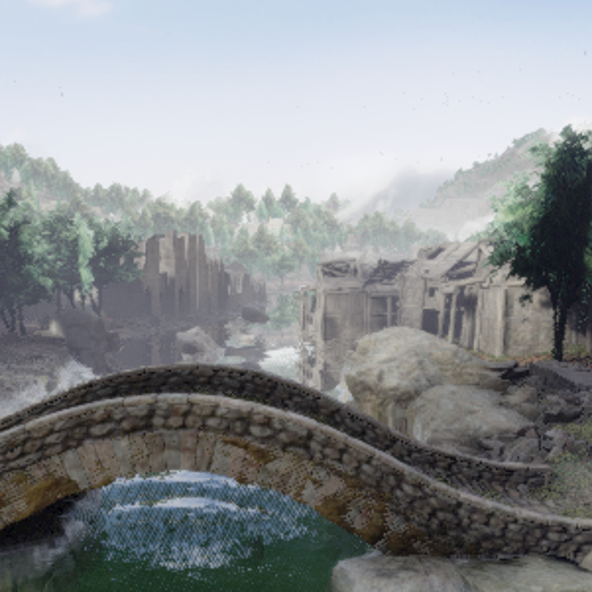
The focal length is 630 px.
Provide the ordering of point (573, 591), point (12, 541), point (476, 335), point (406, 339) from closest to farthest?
point (573, 591) → point (12, 541) → point (406, 339) → point (476, 335)

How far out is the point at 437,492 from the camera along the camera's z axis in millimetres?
13882

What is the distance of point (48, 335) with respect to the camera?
54.7 m

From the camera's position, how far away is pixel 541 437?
71.8 ft

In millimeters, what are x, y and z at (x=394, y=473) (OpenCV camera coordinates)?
(2189, 4010, 13792)

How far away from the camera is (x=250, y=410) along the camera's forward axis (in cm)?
1344

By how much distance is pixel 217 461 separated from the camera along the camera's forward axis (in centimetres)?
1348

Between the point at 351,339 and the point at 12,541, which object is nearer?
the point at 12,541

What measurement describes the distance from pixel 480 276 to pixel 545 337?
8.11m

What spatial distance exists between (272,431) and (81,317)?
44.1 m

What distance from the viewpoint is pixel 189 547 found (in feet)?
56.1

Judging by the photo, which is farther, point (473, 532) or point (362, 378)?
point (362, 378)

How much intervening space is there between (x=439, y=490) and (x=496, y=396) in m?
15.4

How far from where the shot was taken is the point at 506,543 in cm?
1408

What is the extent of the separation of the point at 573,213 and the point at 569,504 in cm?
2328

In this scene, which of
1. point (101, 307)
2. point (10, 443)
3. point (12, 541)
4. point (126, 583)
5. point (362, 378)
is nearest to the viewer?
point (10, 443)

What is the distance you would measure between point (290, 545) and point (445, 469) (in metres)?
4.92

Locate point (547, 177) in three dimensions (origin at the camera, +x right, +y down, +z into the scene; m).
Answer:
(13.19, -6.00, 33.78)

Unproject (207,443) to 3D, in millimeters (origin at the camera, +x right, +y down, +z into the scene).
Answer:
(-1930, 3264, 13437)

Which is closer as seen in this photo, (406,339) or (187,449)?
(187,449)

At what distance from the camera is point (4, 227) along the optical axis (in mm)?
44761

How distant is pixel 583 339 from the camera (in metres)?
43.3

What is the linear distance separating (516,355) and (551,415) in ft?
69.8
